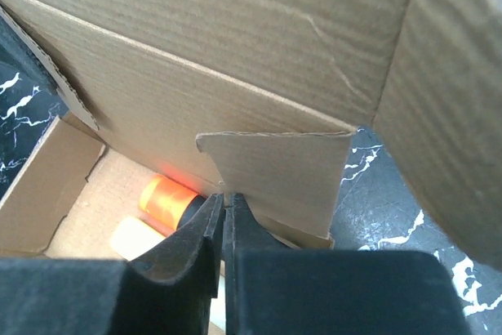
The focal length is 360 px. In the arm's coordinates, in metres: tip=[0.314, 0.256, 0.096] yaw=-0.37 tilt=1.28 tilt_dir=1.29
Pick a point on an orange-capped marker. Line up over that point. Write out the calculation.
Orange-capped marker: at (171, 202)
Going straight down, the gripper lands at: (266, 234)
Offset right in the image ≈ -0.057 m
Offset up in the image ≈ 0.020 m
Image right, in the arm's axes = (cos(yaw), sin(yaw)) = (cos(-0.37), sin(-0.37)) = (0.932, -0.362)
Image up, in the arm's axes = (-sin(yaw), cos(yaw)) = (0.362, 0.932)
Move = offset right × image right + offset up × image up = -0.057 × (0.932, -0.362) + 0.020 × (0.362, 0.932) = (-0.046, 0.039) m
Goal = tip + move = (0.314, 0.256) + (-0.046, 0.039) = (0.268, 0.295) m
Distance to move = √((-0.046)² + 0.039²) = 0.060 m
Lined up before moving (within 0.02 m)? 0.060 ≥ 0.02, so no
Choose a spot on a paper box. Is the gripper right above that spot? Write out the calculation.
Paper box: at (225, 63)
Going straight down, the gripper lands at: (266, 234)
Offset right in the image ≈ 0.022 m, after correcting for the viewing angle (in raw pixels, the point is left of the landing spot)
Offset up in the image ≈ 0.020 m
Image right, in the arm's axes = (cos(yaw), sin(yaw)) = (cos(-0.37), sin(-0.37)) = (0.932, -0.362)
Image up, in the arm's axes = (-sin(yaw), cos(yaw)) = (0.362, 0.932)
Move = offset right × image right + offset up × image up = 0.022 × (0.932, -0.362) + 0.020 × (0.362, 0.932) = (0.028, 0.011) m
Goal = tip + move = (0.314, 0.256) + (0.028, 0.011) = (0.342, 0.267) m
Distance to move = √(0.028² + 0.011²) = 0.030 m
Lined up (within 0.02 m)? 0.030 ≥ 0.02, so no
